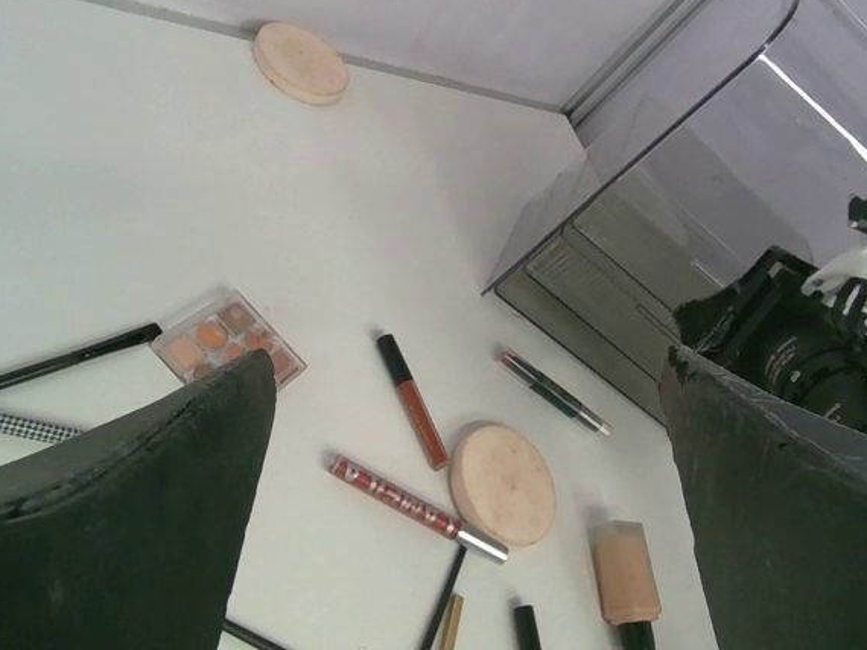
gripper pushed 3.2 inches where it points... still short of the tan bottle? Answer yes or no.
no
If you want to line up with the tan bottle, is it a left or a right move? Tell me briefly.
Relative to my fingers, the tan bottle is on my right.
